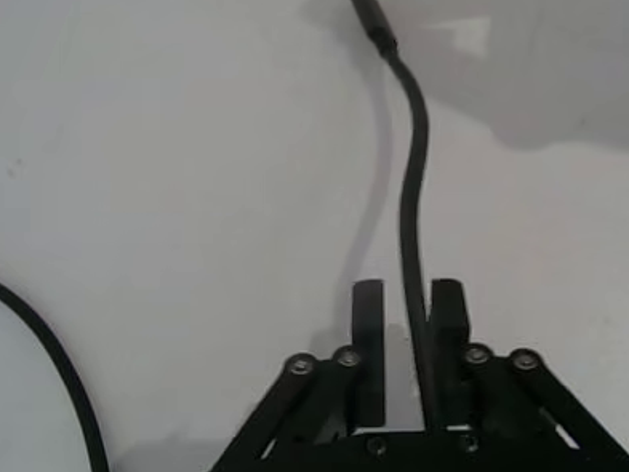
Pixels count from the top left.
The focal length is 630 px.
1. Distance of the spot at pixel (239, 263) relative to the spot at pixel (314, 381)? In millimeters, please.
83 millimeters.
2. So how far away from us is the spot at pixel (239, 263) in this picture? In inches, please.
8.7 inches.
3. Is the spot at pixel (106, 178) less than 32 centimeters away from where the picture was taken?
Yes.
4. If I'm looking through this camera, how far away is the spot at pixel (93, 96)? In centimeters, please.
26.8 centimeters.
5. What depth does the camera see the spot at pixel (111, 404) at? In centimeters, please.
21.7 centimeters.
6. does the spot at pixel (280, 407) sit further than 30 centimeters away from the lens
No.
